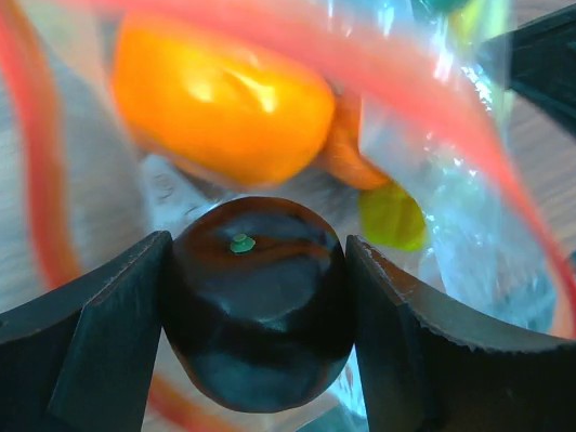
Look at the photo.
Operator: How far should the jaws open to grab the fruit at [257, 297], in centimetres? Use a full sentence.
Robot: In reality, the fruit at [257, 297] is 5.3 centimetres wide.
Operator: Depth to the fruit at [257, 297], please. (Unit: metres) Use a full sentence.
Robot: The camera sees the fruit at [257, 297] at a depth of 0.106 metres.
